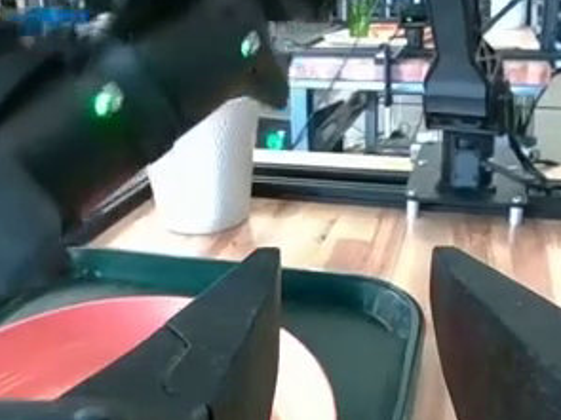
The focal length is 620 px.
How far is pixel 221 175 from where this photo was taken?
0.627 metres

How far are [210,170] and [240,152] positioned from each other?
38 millimetres

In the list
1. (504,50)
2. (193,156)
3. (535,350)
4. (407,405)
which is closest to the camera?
(535,350)

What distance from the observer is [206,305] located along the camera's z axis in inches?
3.22

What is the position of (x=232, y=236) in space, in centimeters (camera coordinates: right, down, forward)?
(-4.8, 2.6, 63.9)

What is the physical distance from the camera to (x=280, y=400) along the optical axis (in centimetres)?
37.3

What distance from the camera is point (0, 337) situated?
0.416 metres

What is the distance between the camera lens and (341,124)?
2.228m

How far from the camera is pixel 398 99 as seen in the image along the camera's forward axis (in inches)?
65.85

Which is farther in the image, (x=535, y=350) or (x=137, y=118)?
(x=137, y=118)

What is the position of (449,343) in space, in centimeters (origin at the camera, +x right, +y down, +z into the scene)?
(2.6, 2.0, 9.6)

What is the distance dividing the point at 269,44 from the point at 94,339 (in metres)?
0.277

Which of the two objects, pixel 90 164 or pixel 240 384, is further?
pixel 90 164

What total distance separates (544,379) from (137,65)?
0.183m

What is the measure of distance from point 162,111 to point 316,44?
180.0 cm

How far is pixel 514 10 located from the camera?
2.027m

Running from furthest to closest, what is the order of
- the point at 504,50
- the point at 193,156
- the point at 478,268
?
the point at 504,50 > the point at 193,156 > the point at 478,268

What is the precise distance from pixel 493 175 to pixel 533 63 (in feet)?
3.529

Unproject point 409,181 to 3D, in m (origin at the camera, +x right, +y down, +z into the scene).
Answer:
(0.147, -0.033, 0.693)

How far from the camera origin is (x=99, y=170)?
0.219 metres

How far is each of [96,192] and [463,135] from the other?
496mm

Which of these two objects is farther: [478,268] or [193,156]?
[193,156]

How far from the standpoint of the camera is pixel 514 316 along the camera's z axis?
78 millimetres
